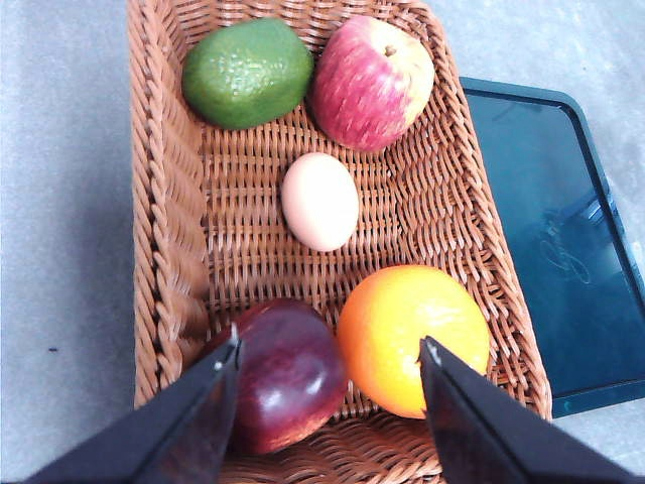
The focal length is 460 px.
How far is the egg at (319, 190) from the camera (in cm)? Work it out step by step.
True span ≈ 5.7 cm
Edges: (319, 153), (319, 250)
Span in the image = 250 - 153 = 97 px
Depth = focal length × true span / span in the image = 460 × 5.7 / 97 = 27.0 cm
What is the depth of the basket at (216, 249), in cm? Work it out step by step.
True span ≈ 19.7 cm
Edges: (134, 208), (494, 208)
Span in the image = 494 - 134 = 360 px
Depth = focal length × true span / span in the image = 460 × 19.7 / 360 = 25.2 cm
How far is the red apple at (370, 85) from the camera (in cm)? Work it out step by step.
True span ≈ 7.6 cm
Edges: (341, 144), (399, 29)
Span in the image = √((399 - 341)² + (144 - 29)²) = 129 px
Depth = focal length × true span / span in the image = 460 × 7.6 / 129 = 27.1 cm
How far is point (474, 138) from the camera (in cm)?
28.9
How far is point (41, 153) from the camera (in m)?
0.252
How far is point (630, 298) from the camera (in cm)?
38.4
